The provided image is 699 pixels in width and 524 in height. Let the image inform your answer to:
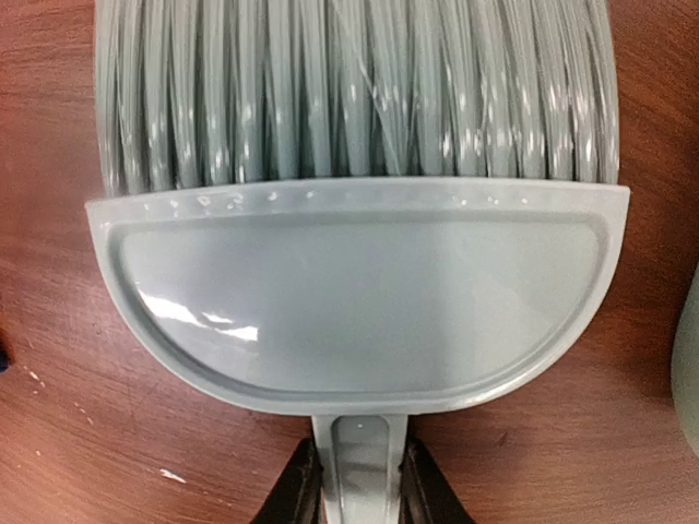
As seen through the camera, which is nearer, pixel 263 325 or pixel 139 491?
pixel 263 325

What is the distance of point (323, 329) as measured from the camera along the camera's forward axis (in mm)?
75

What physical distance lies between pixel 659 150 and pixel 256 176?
0.323ft

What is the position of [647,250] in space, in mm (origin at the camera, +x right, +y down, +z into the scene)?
(77, -2, 77)

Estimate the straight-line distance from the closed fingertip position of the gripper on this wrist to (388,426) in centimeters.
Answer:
1.7

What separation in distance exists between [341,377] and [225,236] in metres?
0.039

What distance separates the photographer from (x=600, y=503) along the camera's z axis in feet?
0.331

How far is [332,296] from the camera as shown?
74 mm

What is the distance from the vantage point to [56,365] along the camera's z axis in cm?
9.0

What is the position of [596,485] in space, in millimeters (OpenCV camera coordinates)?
(88, 82, 98)

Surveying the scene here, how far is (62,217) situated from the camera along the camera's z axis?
7.8cm

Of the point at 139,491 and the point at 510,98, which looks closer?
the point at 510,98

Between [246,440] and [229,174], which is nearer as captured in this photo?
[229,174]

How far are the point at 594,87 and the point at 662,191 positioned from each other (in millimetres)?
34

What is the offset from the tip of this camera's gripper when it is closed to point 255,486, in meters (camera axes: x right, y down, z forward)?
(-0.033, 0.016, 0.005)

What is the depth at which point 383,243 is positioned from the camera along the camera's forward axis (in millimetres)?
71

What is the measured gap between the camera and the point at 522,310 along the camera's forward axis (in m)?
0.074

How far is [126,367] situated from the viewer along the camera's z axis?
88 millimetres

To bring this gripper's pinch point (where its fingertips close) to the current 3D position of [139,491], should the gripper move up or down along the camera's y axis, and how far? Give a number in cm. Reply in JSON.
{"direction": "down", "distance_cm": 3.2}

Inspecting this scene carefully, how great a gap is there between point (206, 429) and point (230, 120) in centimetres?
8.2

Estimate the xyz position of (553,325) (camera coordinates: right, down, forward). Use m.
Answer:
(0.045, 0.015, 0.075)

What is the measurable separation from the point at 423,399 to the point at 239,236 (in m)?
0.053

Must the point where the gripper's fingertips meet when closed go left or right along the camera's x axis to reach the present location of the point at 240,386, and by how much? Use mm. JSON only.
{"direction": "left", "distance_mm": 28}

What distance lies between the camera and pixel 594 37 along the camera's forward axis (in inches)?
2.47

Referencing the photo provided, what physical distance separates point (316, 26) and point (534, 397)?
0.338 feet
